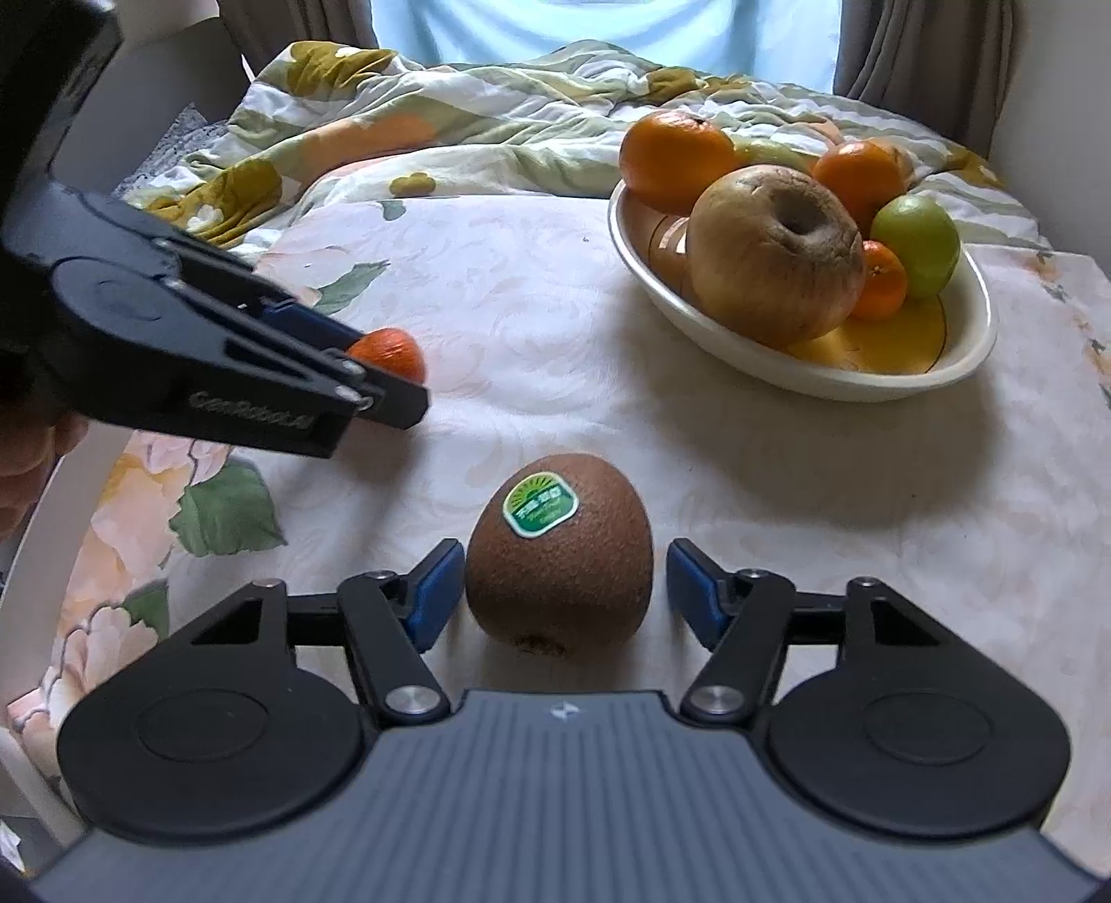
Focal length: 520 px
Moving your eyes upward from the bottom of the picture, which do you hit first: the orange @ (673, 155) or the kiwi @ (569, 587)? the kiwi
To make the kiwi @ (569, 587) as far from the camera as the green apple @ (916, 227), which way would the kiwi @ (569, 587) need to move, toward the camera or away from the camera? away from the camera
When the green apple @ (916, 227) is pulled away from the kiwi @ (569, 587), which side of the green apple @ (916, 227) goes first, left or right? right
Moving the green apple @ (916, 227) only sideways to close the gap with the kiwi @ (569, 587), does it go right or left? left
